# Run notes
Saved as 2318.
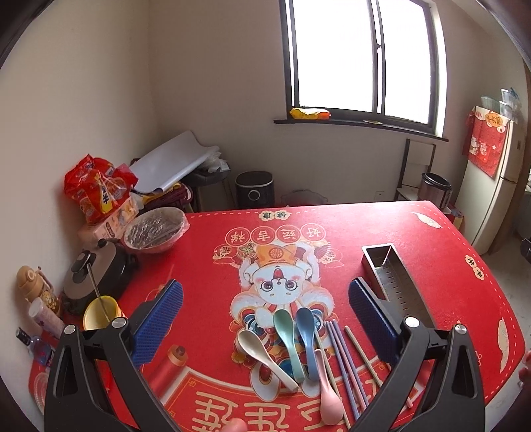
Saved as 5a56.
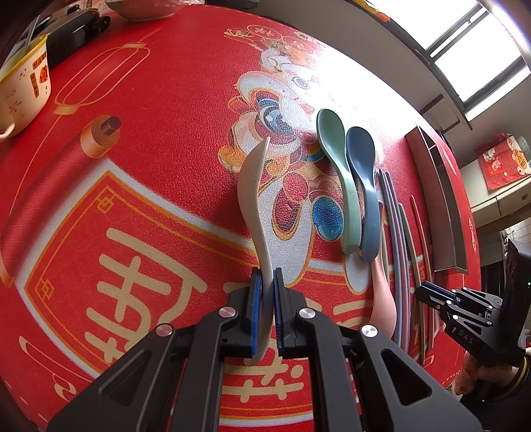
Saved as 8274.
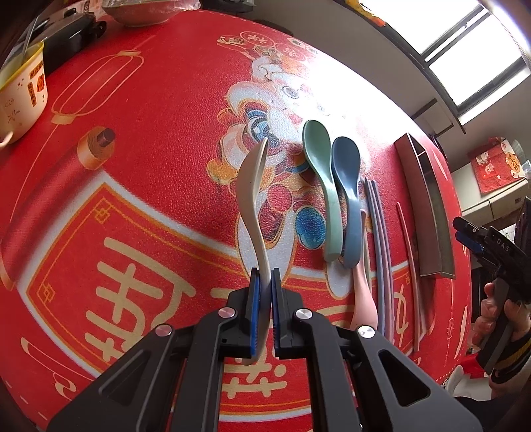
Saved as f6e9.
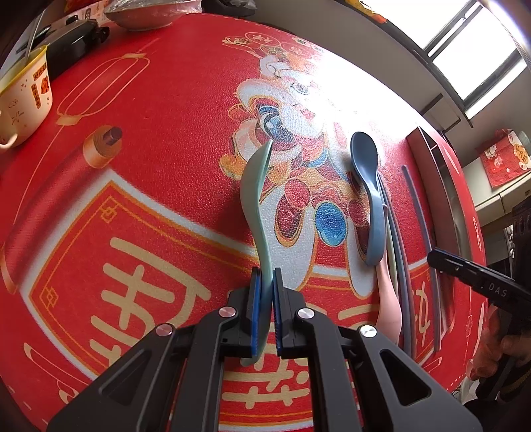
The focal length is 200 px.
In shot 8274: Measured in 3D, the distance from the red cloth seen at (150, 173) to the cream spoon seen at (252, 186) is 9 cm.
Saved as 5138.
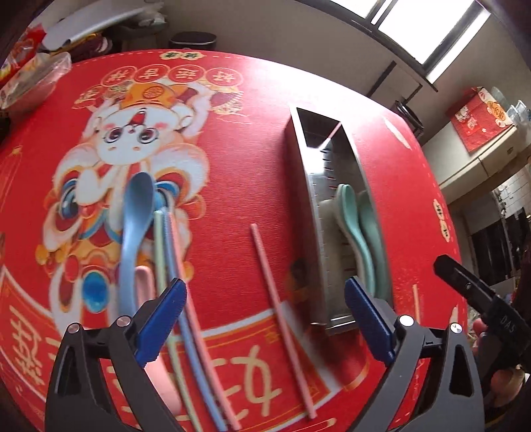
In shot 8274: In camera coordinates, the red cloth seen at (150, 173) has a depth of 14 cm.
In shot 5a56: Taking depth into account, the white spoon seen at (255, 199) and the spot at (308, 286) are 7 cm apart.
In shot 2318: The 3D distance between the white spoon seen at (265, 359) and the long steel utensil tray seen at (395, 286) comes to 34 cm.
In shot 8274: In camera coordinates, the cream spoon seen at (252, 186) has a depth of 12 cm.
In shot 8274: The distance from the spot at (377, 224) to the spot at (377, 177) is 8 cm.
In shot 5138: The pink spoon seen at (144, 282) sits 15 cm from the camera.
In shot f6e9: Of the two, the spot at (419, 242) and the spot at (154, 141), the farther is the spot at (419, 242).
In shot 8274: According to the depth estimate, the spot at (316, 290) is 16 cm from the camera.
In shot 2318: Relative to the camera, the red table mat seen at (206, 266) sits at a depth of 50 cm.
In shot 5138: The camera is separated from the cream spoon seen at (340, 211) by 22 cm.
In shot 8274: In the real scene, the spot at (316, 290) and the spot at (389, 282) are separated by 10 cm, point to point.
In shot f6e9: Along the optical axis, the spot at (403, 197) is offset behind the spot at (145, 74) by 6 cm.
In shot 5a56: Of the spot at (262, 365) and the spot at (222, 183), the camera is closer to the spot at (262, 365).
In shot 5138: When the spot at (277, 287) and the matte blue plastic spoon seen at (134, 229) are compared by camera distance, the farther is the spot at (277, 287).
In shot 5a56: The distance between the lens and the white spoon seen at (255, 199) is 12 cm.
